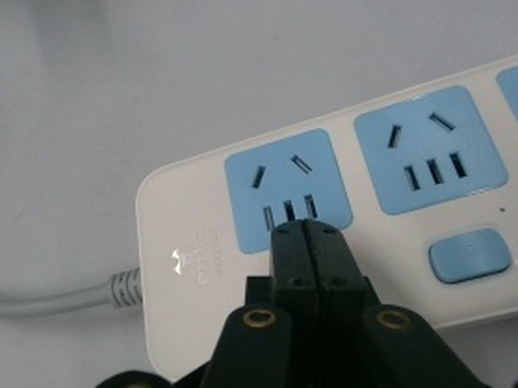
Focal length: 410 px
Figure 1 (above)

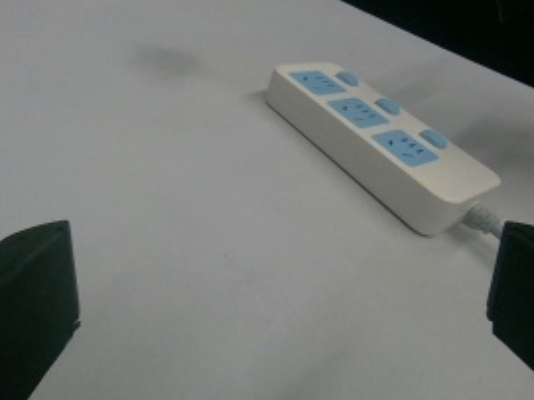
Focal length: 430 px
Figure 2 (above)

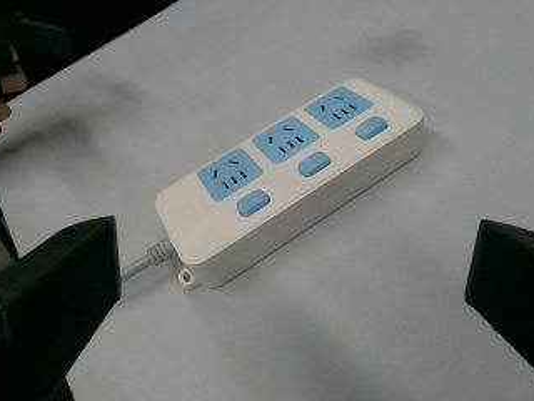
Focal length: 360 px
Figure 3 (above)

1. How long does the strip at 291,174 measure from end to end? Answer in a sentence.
The length of the strip at 291,174 is about 16.4 cm.
